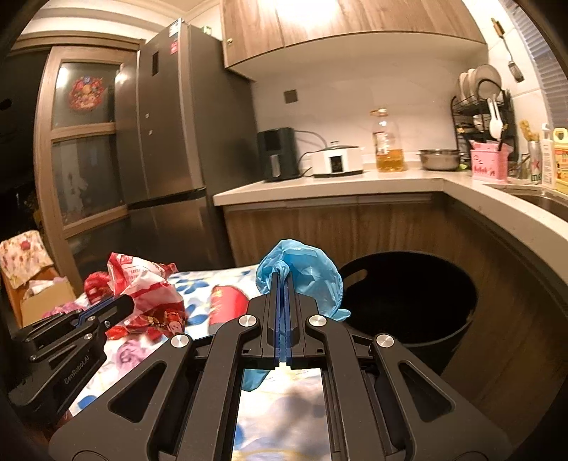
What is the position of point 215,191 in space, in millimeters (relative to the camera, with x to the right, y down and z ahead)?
(-319, -165, 1006)

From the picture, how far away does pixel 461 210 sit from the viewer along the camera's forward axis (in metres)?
0.503

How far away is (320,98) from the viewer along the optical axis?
1.185 m

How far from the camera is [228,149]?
1098 mm

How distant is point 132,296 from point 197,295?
0.320 meters

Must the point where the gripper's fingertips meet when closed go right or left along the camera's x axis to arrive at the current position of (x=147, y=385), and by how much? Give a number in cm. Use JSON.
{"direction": "left", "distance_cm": 4.7}

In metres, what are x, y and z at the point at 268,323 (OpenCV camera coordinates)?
(-0.005, 0.041, 0.083)

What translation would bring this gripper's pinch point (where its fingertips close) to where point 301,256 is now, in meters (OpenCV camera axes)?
(0.011, -0.018, -0.001)

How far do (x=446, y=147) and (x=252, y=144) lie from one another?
1.256m

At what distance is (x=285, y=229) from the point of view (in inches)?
36.45

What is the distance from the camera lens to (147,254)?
118.8 cm

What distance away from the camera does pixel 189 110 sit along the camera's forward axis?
80.7 cm

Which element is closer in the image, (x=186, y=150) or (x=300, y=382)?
(x=300, y=382)

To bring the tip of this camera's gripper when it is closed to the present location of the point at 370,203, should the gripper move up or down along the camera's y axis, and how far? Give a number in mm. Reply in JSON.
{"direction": "up", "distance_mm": 122}

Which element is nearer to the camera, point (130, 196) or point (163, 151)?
point (163, 151)

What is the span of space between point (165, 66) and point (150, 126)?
32.5 cm

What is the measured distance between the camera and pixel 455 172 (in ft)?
2.494

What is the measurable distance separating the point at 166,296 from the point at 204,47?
1.264 meters

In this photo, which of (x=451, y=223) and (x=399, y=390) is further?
(x=451, y=223)

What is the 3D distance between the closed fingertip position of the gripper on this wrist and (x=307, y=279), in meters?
0.016

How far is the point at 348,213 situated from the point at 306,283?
2.376ft

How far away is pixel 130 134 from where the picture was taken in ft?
3.109

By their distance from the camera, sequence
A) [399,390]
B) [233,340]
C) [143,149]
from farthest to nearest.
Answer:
[143,149] > [233,340] > [399,390]

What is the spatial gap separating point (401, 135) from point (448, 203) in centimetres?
66.8

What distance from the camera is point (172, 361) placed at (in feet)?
0.183

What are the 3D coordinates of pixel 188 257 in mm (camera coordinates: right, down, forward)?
(-473, 162, 1024)

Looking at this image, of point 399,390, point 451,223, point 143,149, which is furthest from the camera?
point 143,149
